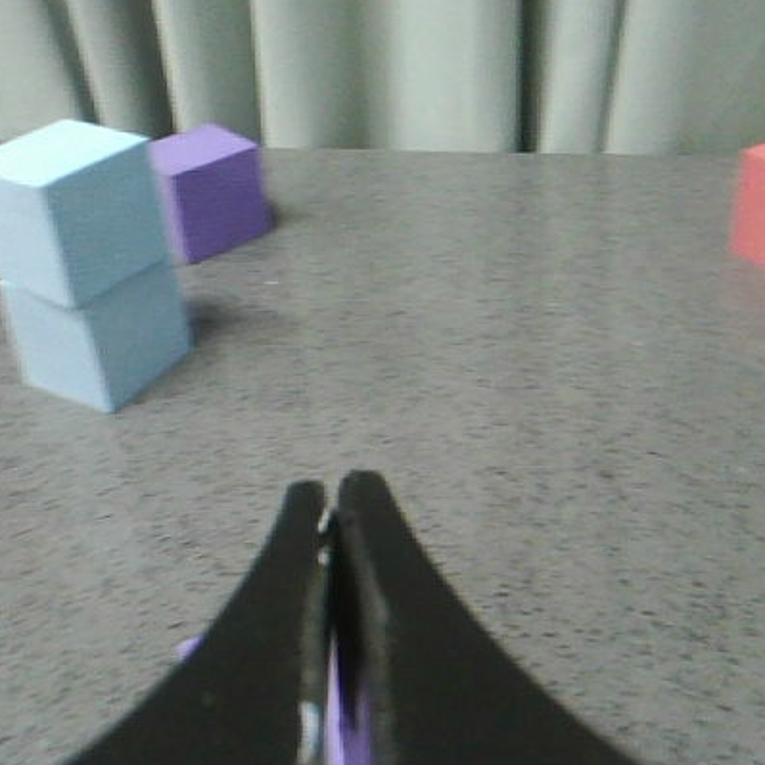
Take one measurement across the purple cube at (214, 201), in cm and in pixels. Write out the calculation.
Real span ≈ 8.1 cm
Opposite edges: (199, 126), (225, 250)
Apparent span = √((225 - 199)² + (250 - 126)²) = 127 px
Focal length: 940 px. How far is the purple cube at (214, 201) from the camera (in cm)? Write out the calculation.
Distance = focal length × real span / apparent span = 940 × 8.1 / 127 = 60.0 cm
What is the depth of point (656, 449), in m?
0.39
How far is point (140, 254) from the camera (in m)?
0.44
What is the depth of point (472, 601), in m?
0.33
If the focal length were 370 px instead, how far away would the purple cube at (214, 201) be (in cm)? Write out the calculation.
Distance = focal length × real span / apparent span = 370 × 8.1 / 127 = 23.6 cm
